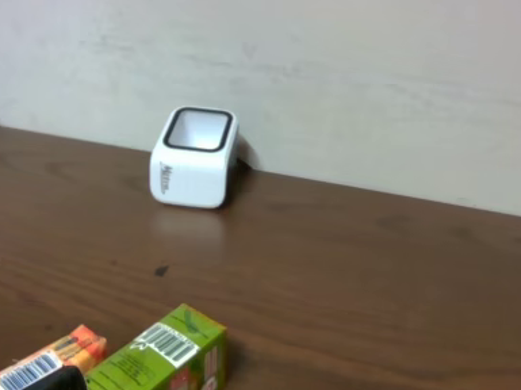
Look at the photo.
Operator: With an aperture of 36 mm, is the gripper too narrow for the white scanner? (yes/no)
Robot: yes
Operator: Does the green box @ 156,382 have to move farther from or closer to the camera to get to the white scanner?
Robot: farther
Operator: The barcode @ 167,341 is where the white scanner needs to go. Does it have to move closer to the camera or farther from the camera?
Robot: closer
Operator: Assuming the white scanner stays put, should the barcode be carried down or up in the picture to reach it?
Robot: up
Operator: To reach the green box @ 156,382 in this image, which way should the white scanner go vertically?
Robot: down
